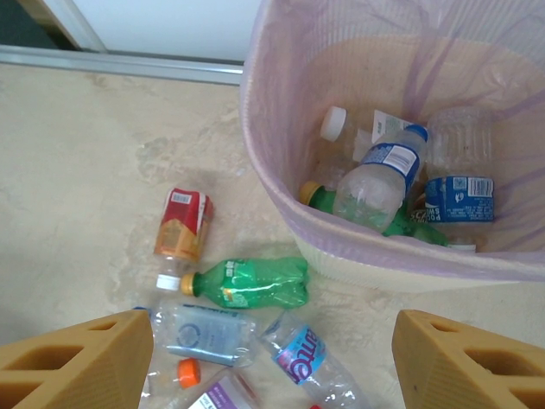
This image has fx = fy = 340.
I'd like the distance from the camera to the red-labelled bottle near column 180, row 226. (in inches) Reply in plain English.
In camera coordinates, the red-labelled bottle near column 180, row 226 has a depth of 17.0 in.
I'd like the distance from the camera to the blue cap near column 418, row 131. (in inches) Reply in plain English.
In camera coordinates, the blue cap near column 418, row 131 has a depth of 14.4 in.
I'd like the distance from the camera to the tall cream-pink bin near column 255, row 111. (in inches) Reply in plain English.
In camera coordinates, the tall cream-pink bin near column 255, row 111 has a depth of 7.7 in.
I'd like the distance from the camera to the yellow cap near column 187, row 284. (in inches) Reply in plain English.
In camera coordinates, the yellow cap near column 187, row 284 has a depth of 16.9 in.
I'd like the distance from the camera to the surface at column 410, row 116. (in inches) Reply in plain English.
In camera coordinates, the surface at column 410, row 116 has a depth of 16.5 in.
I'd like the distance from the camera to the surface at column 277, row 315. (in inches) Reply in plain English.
In camera coordinates, the surface at column 277, row 315 has a depth of 16.7 in.
